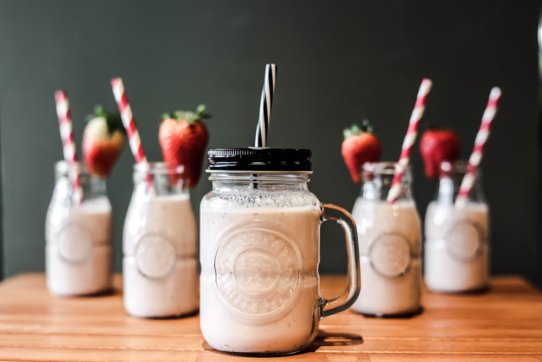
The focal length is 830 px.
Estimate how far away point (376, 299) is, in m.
0.694
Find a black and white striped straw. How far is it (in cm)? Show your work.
Position in the image: (265, 105)
Edge pixels: (259, 146), (271, 64)
Size in pixels = √((271 - 259)² + (146 - 64)²) = 83 px
Physical size ≈ 6.0 cm
Distance from the camera = focal length × physical size / size in pixels = 830 × 6.0 / 83 = 60.0 cm
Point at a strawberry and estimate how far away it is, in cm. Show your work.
Position in the image: (185, 141)
Edge pixels: (182, 110), (189, 188)
Size in pixels = √((189 - 182)² + (188 - 110)²) = 78 px
Physical size ≈ 6.5 cm
Distance from the camera = focal length × physical size / size in pixels = 830 × 6.5 / 78 = 69.2 cm
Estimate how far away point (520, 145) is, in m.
0.894
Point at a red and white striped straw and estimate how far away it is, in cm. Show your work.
Position in the image: (410, 139)
Edge pixels: (390, 203), (427, 78)
Size in pixels = √((427 - 390)² + (203 - 78)²) = 130 px
Physical size ≈ 11.1 cm
Distance from the camera = focal length × physical size / size in pixels = 830 × 11.1 / 130 = 70.9 cm
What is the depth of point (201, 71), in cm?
89.8
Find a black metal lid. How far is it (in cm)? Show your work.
Position in the image: (259, 160)
Edge pixels: (208, 158), (310, 160)
Size in pixels = √((310 - 208)² + (160 - 158)²) = 102 px
Physical size ≈ 7.1 cm
Distance from the camera = focal length × physical size / size in pixels = 830 × 7.1 / 102 = 57.8 cm
